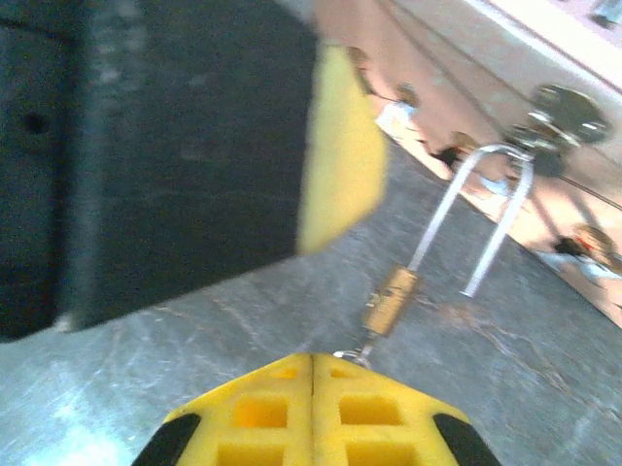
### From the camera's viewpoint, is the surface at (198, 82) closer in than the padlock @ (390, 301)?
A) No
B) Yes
B

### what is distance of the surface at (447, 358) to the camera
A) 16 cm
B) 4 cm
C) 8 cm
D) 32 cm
A

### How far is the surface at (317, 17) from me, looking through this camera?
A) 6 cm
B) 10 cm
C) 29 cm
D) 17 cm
D

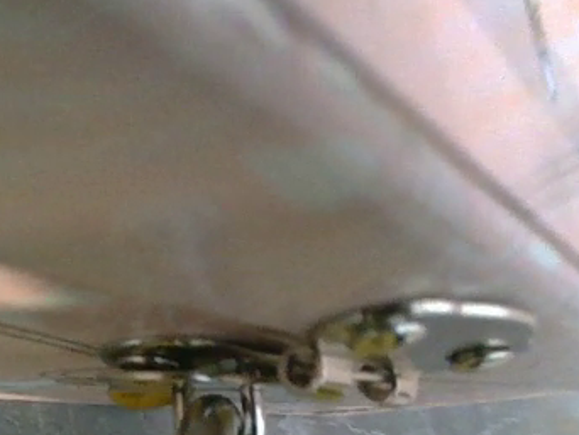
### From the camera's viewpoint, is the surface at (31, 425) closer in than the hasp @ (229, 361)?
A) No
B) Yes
A

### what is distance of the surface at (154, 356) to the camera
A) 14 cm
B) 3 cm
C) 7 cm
C

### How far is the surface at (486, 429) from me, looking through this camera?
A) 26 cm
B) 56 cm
A

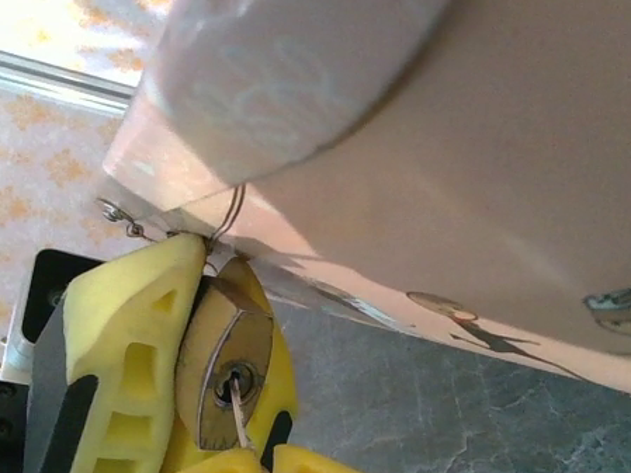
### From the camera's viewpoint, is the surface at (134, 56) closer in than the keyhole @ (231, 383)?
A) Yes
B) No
B

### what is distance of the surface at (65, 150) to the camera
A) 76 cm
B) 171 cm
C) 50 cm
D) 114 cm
A

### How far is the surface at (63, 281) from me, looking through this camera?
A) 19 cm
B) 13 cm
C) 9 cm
A

